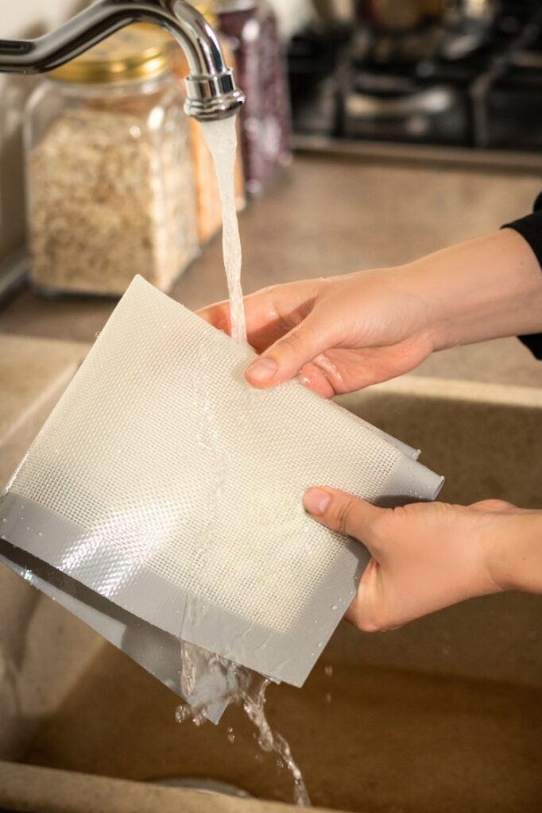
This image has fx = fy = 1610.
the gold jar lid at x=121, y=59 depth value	1.26 metres.
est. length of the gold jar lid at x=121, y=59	0.10 metres.
